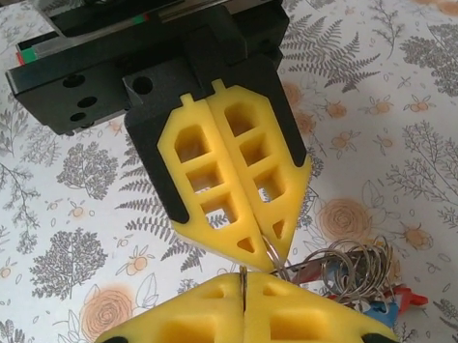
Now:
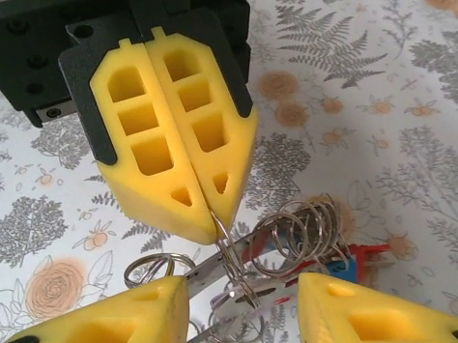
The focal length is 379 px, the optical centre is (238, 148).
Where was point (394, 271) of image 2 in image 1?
[414, 260]
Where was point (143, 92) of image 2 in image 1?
[208, 150]
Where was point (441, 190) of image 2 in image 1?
[446, 181]
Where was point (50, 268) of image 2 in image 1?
[99, 296]
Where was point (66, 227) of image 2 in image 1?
[106, 256]
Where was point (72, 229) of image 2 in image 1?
[113, 257]
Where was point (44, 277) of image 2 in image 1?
[95, 305]
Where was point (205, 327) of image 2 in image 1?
hidden
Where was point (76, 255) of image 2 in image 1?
[121, 281]
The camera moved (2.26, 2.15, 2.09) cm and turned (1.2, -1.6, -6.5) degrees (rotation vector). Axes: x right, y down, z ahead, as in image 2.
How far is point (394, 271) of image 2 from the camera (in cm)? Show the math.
In image 1: (414, 260)
Lens distortion: small
Corrected for the turn = (414, 260) rotated by (-1.2, 1.6, 6.5) degrees = (414, 290)
Shift in x = 414 - 394 = 20 px
Pixels from centre = 414 - 238 = 176 px
Depth = (focal length · move right - pixels from centre · move ahead) / shift = (379 · 2.26 - 176 · 2.09) / 20 = (856.54 - 367.84) / 20 = 488.7 / 20 = 24.4 cm
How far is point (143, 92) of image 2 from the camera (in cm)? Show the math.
In image 1: (208, 150)
Lens distortion: small
Corrected for the turn = (208, 150) rotated by (-1.2, 1.6, 6.5) degrees = (218, 155)
Shift in x = 218 - 143 = 75 px
Pixels from centre = 218 - 238 = -20 px
Depth = (focal length · move right - pixels from centre · move ahead) / shift = (379 · 2.26 - (-20) · 2.09) / 75 = (856.54 - (-41.8)) / 75 = 898.34 / 75 = 12.0 cm
